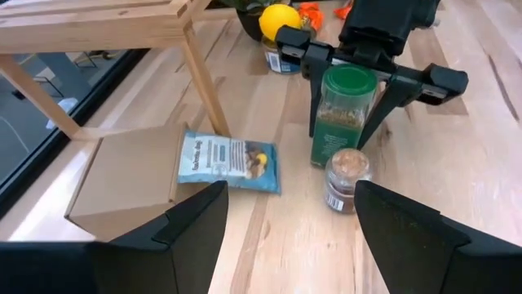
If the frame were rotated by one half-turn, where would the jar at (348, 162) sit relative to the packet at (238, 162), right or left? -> left
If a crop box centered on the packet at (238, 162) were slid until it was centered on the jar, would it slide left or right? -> right
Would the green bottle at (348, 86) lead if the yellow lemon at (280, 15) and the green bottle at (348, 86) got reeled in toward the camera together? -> yes
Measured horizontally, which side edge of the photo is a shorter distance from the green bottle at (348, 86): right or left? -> right
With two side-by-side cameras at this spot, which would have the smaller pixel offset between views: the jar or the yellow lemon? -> the yellow lemon
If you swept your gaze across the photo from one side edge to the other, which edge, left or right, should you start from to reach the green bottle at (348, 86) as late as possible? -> left
